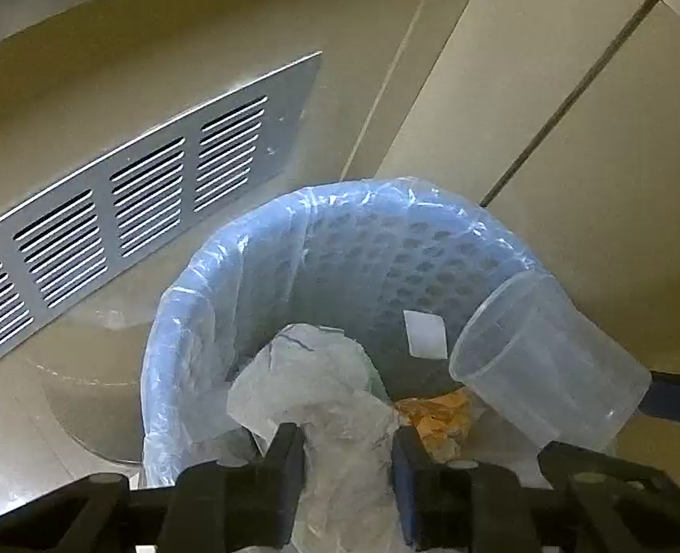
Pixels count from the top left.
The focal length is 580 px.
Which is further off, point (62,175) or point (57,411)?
point (57,411)
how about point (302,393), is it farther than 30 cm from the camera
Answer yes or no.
no
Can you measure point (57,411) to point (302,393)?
approximately 21.7 cm
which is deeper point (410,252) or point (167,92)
point (410,252)
